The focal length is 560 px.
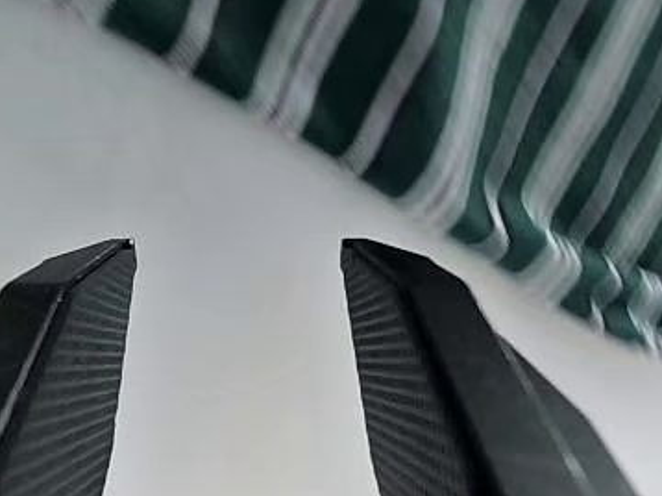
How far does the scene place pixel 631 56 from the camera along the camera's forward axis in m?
0.160

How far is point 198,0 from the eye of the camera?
4.20 inches

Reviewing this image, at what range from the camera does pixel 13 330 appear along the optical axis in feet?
0.205

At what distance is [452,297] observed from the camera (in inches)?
2.89

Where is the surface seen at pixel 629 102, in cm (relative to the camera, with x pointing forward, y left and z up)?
(16.7, -8.1, 4.0)

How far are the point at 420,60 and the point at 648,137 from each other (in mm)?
86

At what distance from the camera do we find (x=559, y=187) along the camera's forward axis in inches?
6.55

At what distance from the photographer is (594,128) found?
16.4cm

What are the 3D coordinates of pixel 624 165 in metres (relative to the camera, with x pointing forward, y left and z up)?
(0.173, -0.082, 0.024)

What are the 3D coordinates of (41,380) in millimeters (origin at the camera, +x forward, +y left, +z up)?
(58, 31, -15)

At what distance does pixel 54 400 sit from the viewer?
6.1 cm

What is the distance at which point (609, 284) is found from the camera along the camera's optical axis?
0.601ft

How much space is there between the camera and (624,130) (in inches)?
6.66
